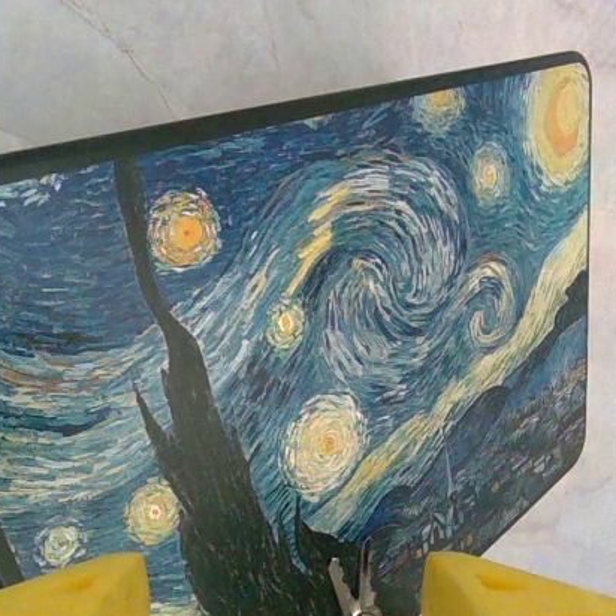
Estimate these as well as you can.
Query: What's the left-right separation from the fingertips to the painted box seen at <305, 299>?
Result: Right by 0.006 meters
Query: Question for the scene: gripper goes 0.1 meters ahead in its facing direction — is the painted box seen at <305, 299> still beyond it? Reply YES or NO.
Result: NO
